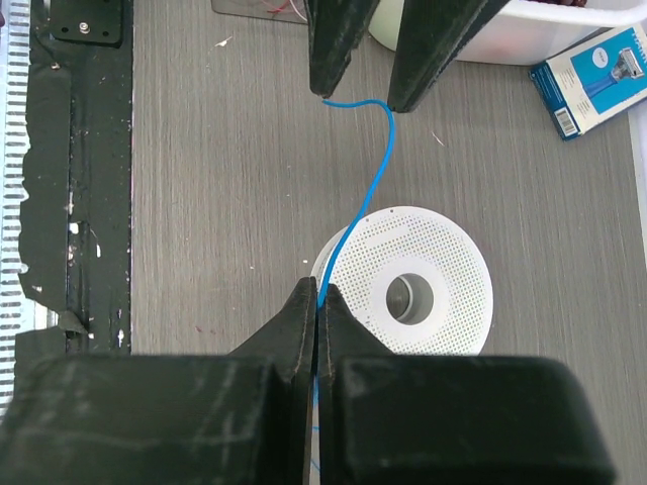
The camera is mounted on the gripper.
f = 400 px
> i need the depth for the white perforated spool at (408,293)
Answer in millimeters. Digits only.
489
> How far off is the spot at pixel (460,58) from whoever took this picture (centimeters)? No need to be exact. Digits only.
52
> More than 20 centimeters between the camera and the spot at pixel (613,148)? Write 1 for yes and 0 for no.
1
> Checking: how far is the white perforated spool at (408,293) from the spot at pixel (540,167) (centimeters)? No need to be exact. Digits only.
27
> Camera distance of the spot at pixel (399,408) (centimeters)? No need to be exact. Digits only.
3
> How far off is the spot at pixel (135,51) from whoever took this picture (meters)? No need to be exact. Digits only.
0.45
